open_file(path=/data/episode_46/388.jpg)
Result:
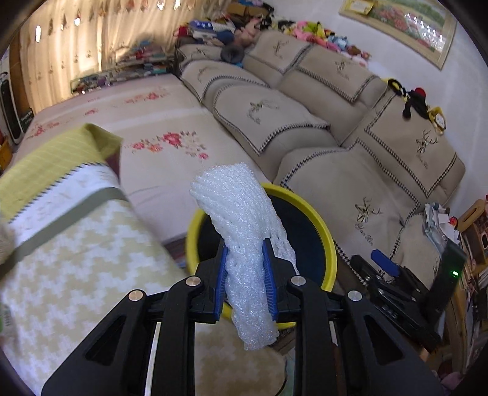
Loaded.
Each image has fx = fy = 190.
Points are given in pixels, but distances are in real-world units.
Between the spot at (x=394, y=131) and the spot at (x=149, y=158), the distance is 1466 mm.
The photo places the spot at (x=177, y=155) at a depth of 997 mm.
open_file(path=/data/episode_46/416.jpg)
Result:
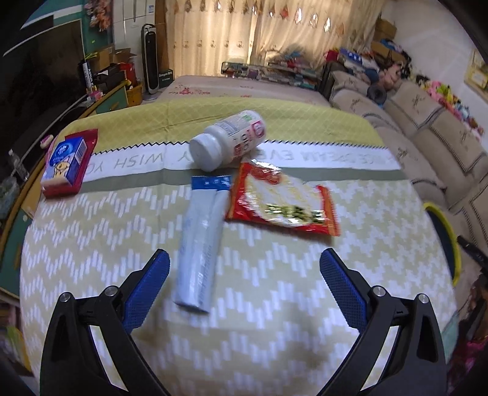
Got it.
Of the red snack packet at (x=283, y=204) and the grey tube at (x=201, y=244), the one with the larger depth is the red snack packet.
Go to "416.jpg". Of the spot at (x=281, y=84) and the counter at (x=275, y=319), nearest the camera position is the counter at (x=275, y=319).
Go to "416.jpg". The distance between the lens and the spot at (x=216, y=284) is 135 mm.
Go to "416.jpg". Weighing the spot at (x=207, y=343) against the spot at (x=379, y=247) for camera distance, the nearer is the spot at (x=207, y=343).
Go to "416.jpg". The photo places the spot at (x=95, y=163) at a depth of 193 mm.
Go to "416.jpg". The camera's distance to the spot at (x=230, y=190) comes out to 182 mm.
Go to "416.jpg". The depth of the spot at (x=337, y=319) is 123 mm.
